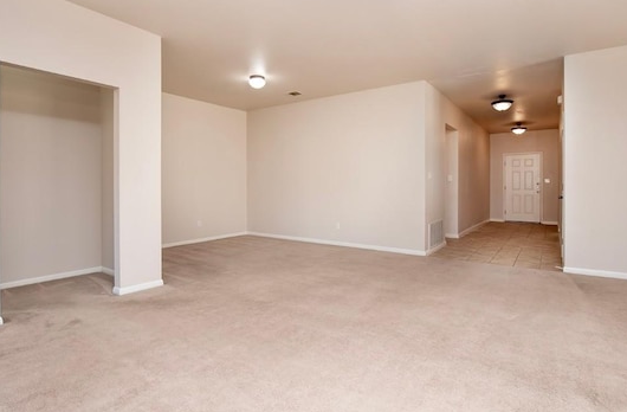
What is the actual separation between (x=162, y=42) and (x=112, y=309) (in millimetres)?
2878

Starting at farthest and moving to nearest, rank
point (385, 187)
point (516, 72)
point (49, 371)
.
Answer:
point (385, 187), point (516, 72), point (49, 371)

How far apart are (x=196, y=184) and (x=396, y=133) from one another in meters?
3.79

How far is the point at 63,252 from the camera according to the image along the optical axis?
437cm

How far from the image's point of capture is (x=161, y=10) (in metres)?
3.29

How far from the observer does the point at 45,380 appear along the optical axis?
2.09 metres

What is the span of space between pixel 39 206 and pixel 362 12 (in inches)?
162

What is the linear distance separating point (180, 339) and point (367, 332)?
4.52ft

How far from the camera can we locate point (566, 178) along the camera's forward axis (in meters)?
4.77

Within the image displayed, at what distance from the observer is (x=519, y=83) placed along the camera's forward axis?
5749 millimetres

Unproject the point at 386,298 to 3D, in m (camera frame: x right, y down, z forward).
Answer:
(0.70, 0.90, 3.65)

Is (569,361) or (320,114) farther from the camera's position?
(320,114)

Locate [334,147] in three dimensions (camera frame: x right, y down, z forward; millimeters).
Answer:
(371, -1080, 6729)

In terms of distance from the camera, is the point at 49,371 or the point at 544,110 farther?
the point at 544,110

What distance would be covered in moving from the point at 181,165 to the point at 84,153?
7.28 feet

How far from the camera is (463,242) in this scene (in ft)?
23.3

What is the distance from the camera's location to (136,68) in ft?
12.1

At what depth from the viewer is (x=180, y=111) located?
21.6 ft

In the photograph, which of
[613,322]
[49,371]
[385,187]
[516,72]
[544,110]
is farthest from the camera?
[544,110]

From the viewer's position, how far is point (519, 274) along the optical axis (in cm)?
467

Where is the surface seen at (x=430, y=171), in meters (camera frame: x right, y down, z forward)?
(1.87, -0.57, 5.99)

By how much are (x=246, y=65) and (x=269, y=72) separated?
1.37 feet

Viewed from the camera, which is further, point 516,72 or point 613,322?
point 516,72
